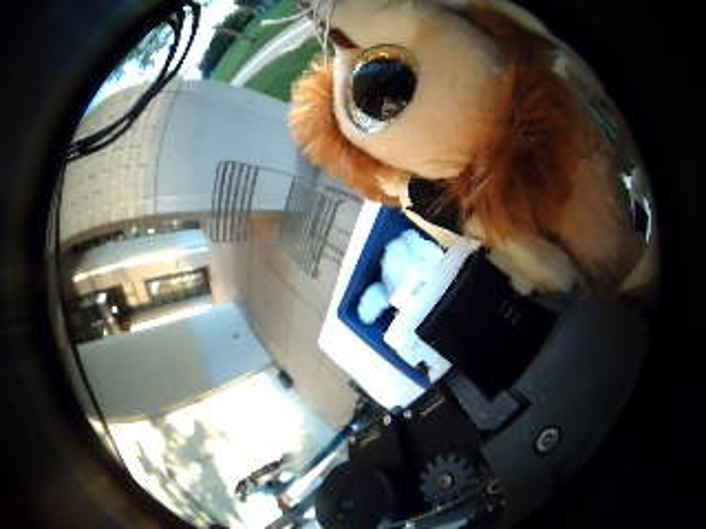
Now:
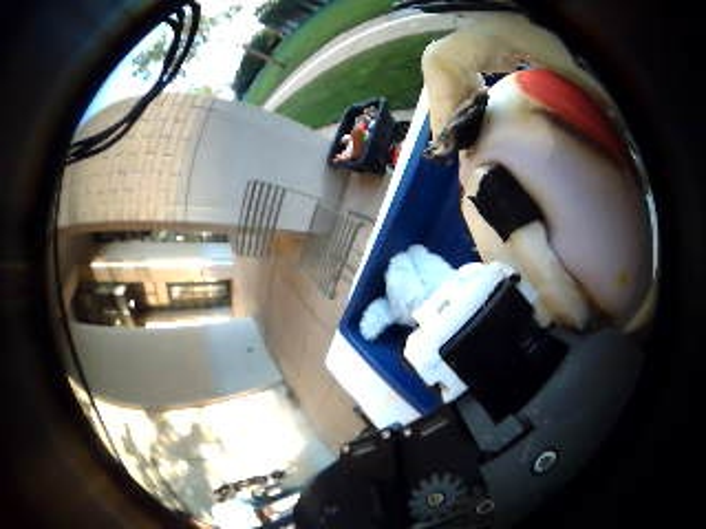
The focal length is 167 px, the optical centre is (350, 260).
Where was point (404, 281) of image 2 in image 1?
[401, 267]
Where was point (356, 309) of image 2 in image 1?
[353, 295]
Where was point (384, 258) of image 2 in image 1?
[379, 245]
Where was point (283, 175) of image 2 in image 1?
[255, 153]
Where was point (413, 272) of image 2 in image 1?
[409, 258]
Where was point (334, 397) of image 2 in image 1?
[324, 372]
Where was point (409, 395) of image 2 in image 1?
[411, 373]
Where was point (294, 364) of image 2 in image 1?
[282, 345]
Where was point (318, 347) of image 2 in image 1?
[305, 326]
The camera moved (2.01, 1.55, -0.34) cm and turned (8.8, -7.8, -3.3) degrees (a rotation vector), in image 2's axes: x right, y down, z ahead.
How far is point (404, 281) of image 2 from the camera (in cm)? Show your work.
Same point in image 1: (401, 267)
Lens distortion: small
Corrected for the turn = (401, 267) rotated by (-8.8, 7.8, 3.3) degrees = (427, 298)
Disparity in x = 427 − 404 = 23 px
Pixels from centre = 427 − 350 = 77 px
Depth = (focal length × move right − pixels from centre × move ahead) ÷ disparity = (167 × 2.01 − 77 × (-0.34)) ÷ 23 = (335.67 − (-26.18)) ÷ 23 = 361.85 ÷ 23 = 15.7 cm
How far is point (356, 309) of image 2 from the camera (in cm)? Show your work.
Same point in image 1: (353, 295)
Lens distortion: small
Corrected for the turn = (353, 295) rotated by (-8.8, 7.8, 3.3) degrees = (374, 324)
Disparity in x = 374 − 356 = 18 px
Pixels from centre = 374 − 350 = 24 px
Depth = (focal length × move right − pixels from centre × move ahead) ÷ disparity = (167 × 2.01 − 24 × (-0.34)) ÷ 18 = (335.67 − (-8.16)) ÷ 18 = 343.83 ÷ 18 = 19.1 cm
